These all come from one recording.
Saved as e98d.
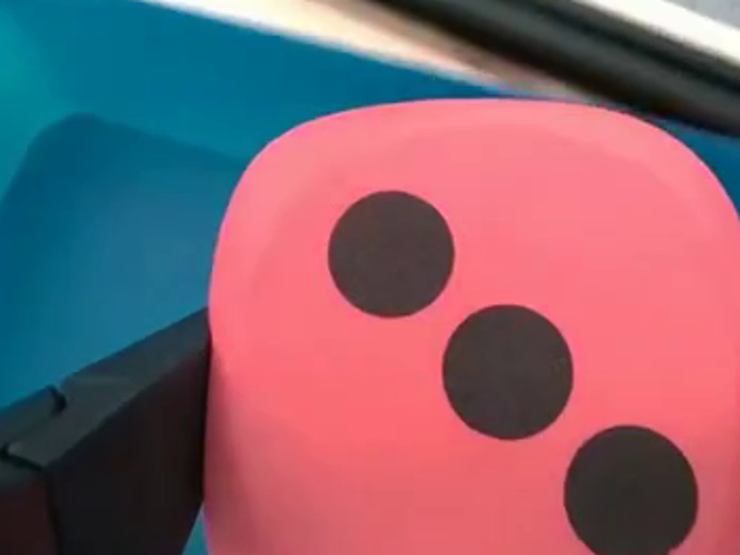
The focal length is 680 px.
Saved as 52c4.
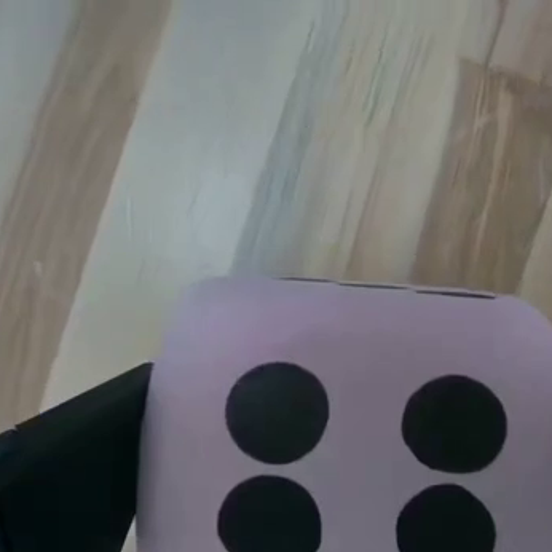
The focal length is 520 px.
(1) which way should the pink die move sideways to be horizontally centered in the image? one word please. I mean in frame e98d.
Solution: left
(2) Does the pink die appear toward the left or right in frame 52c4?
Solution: right
